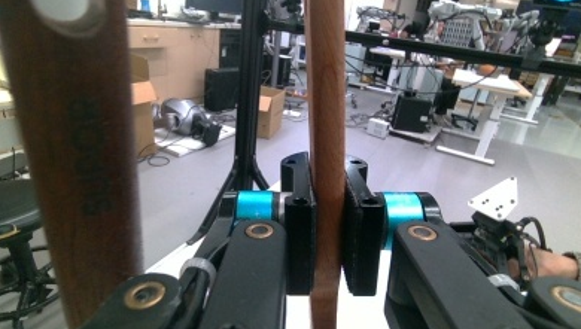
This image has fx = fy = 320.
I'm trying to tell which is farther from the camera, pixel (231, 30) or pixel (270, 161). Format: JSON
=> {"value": "pixel (231, 30)"}
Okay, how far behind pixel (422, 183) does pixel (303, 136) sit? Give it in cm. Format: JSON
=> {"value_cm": 62}
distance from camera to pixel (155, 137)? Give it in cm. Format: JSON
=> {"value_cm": 246}
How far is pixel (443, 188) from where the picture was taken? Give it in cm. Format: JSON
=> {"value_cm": 241}
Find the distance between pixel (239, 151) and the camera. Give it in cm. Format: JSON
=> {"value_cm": 161}
